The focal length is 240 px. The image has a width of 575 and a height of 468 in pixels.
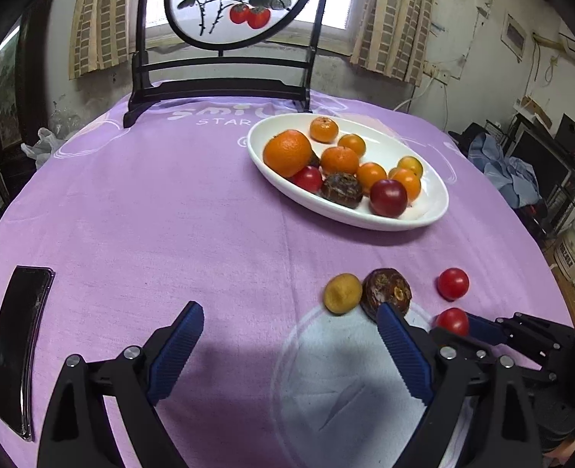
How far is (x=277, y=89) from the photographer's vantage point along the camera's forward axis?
1.297ft

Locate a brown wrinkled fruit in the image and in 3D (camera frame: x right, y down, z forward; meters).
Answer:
[386, 292], at (0.068, 0.040, 0.146)

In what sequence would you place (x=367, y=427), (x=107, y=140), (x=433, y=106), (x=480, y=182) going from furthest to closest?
(x=433, y=106)
(x=480, y=182)
(x=107, y=140)
(x=367, y=427)

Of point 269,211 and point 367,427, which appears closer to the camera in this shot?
point 367,427

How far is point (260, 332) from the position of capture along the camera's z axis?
0.454ft

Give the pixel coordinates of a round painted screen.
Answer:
(225,85)

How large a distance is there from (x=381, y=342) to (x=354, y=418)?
2.27 inches

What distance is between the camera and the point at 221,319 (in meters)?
0.140

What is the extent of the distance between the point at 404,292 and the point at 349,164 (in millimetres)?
145

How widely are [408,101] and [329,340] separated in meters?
1.222

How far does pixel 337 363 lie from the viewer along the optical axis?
13.0 centimetres

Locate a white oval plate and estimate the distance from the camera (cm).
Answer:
[427,220], 18.5 cm

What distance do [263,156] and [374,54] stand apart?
0.820m

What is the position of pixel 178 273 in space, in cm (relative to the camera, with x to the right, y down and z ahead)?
(-7.9, 2.8, 15.6)

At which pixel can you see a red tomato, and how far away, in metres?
(452, 283), 0.162 metres

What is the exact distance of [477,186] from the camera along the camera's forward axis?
0.347 metres

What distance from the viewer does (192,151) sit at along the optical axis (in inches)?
10.49

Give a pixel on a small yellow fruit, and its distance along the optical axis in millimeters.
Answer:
(341, 294), 143 millimeters

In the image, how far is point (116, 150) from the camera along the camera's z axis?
256 millimetres

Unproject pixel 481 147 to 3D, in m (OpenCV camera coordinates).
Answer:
(0.947, -0.437, 0.797)

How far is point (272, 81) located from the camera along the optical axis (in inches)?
15.26

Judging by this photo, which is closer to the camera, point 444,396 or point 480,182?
point 444,396

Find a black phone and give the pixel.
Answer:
(17,345)
